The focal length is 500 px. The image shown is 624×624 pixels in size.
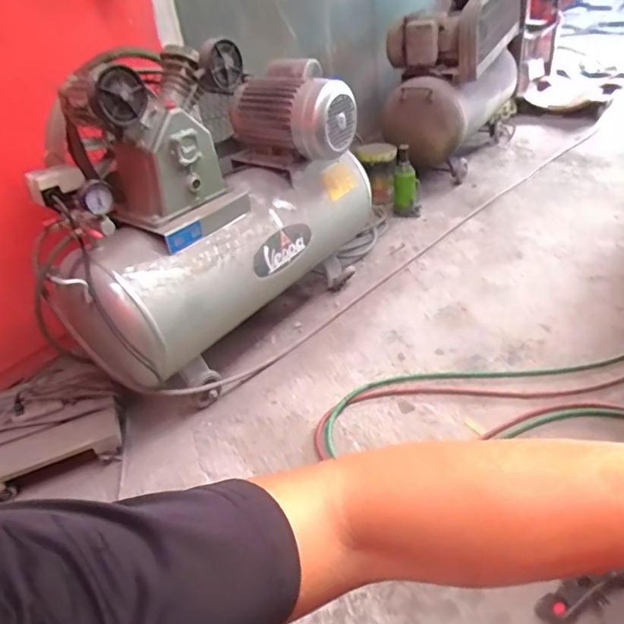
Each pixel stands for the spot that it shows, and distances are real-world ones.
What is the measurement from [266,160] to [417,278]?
1.904 feet

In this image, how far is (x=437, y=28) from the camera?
5.994ft

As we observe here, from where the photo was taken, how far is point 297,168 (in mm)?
1277

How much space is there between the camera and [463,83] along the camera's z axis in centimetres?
187.6

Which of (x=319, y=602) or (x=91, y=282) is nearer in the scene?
(x=319, y=602)

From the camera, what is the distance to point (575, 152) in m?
2.208

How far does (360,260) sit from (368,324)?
0.329 meters

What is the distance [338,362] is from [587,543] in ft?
3.485

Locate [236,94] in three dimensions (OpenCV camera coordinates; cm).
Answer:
(-19.2, -55.4, 127.2)

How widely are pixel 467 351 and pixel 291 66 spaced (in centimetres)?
83.1

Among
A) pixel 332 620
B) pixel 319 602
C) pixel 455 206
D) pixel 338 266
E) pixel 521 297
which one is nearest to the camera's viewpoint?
pixel 319 602

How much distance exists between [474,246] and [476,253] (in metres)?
0.053

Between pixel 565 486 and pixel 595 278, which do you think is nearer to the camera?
pixel 565 486

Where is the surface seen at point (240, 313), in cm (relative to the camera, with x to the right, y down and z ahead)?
(-17.1, 0.5, 119.2)

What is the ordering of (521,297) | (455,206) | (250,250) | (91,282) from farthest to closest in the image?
(455,206)
(521,297)
(250,250)
(91,282)

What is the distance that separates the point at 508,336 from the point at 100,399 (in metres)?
1.027

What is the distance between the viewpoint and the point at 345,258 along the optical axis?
163.9 cm

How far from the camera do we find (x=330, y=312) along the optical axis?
146.6 centimetres

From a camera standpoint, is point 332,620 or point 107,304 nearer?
point 332,620

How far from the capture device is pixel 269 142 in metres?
1.276

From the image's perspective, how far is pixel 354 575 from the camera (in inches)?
11.36

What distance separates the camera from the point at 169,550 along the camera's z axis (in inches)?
9.62

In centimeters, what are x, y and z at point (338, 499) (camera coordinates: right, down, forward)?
(1.5, 10.7, 28.7)
